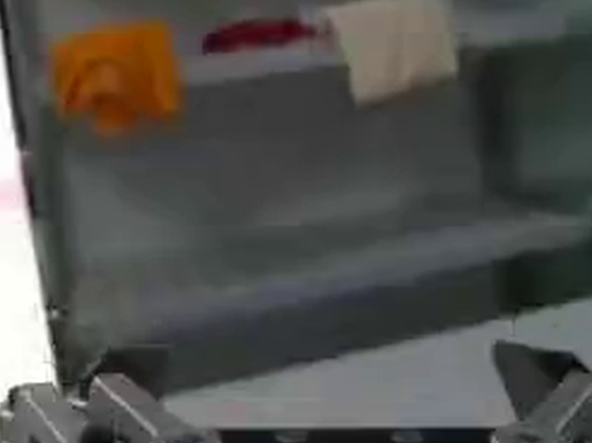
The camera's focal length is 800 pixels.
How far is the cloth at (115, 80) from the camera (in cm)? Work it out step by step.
True size ≈ 18.1 cm
Endpoints: (57, 93), (179, 68)
Size in pixels = √((179 - 57)² + (93 - 68)²) = 125 px
Distance from the camera = focal length × true size / size in pixels = 800 × 18.1 / 125 = 115.8 cm
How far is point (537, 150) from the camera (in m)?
1.557
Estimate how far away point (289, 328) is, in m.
1.596
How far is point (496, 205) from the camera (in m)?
1.569
